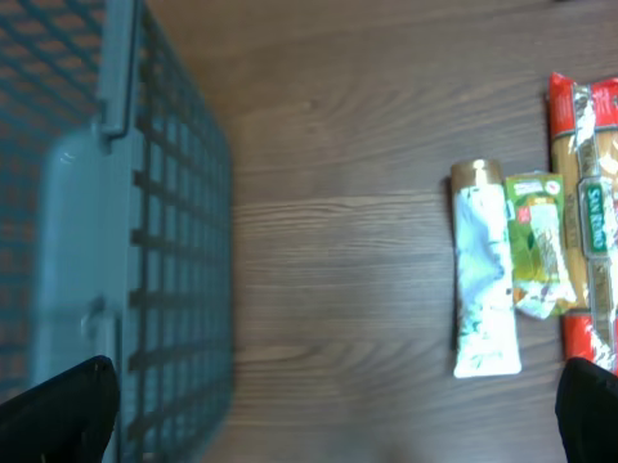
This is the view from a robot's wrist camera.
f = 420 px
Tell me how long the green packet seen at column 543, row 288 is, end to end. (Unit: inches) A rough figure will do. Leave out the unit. 5
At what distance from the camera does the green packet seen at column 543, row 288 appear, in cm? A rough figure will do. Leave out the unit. 39
